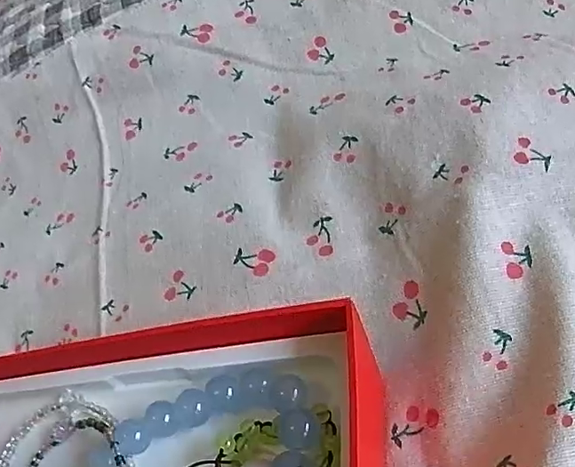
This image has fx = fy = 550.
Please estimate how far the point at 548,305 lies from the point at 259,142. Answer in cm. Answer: 15.3 cm
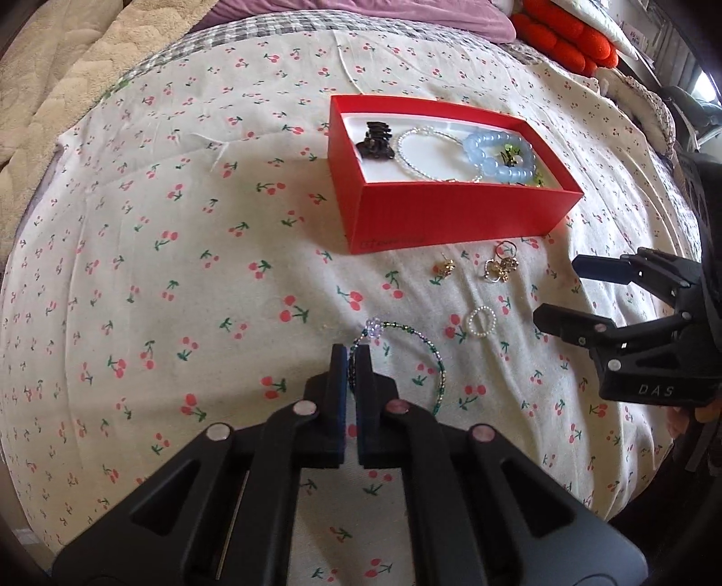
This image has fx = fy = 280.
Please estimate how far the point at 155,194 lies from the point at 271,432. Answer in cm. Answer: 19.7 cm
